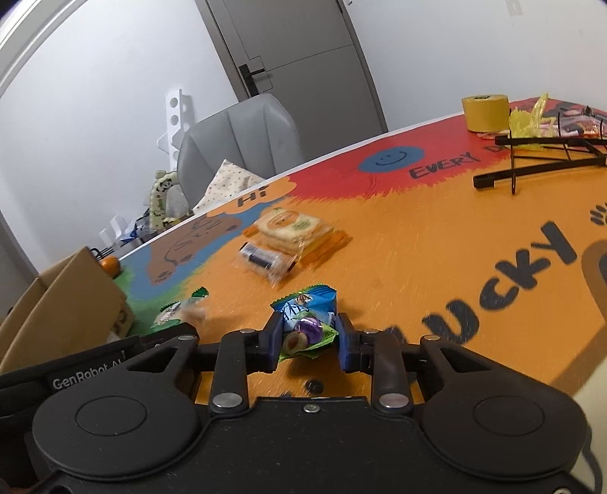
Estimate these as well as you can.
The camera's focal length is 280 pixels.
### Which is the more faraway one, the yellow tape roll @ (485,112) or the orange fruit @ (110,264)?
orange fruit

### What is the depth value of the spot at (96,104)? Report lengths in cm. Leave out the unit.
134.6

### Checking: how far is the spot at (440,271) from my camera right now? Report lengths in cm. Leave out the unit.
17.7

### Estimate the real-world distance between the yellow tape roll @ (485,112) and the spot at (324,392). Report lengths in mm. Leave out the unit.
408

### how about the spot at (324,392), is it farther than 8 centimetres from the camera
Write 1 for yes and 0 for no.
1

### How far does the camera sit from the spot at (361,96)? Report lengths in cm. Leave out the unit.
167.7

